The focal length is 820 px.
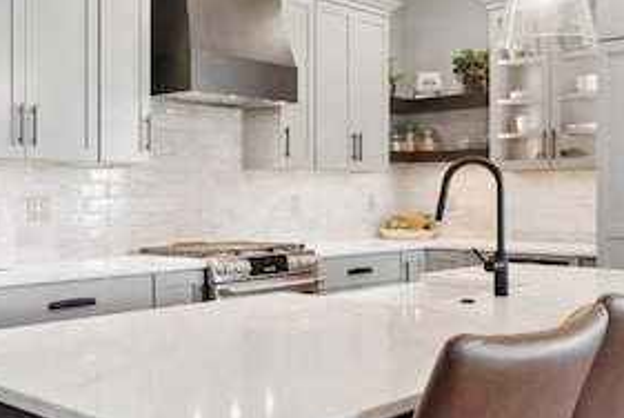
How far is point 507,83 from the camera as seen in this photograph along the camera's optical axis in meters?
5.30

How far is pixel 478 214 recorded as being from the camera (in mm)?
5699

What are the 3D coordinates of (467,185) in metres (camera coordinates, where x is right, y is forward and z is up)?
(1.07, 5.73, 0.16)

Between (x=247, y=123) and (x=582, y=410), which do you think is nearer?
(x=582, y=410)

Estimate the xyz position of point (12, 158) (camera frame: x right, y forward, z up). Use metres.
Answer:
(-1.27, 3.40, 0.21)

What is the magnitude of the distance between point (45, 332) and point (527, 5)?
1841mm

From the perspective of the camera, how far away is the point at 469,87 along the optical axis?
5.47 m

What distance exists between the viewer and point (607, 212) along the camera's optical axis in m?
4.47

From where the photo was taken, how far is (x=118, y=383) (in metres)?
1.37

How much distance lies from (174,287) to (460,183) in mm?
2776

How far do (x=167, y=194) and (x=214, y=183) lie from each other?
1.21 ft

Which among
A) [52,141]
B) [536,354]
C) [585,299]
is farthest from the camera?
[52,141]

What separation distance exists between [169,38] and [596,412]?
300cm

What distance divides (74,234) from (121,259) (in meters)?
0.27

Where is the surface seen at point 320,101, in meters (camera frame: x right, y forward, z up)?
(0.05, 4.95, 0.65)

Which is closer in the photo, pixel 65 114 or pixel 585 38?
pixel 585 38

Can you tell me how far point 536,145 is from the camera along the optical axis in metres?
5.20

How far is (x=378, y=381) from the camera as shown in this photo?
140 centimetres

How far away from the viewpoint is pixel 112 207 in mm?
4123

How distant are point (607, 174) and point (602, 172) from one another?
0.09ft

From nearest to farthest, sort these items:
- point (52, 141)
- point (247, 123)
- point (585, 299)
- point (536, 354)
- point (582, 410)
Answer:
point (536, 354), point (582, 410), point (585, 299), point (52, 141), point (247, 123)

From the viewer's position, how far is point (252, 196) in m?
4.94
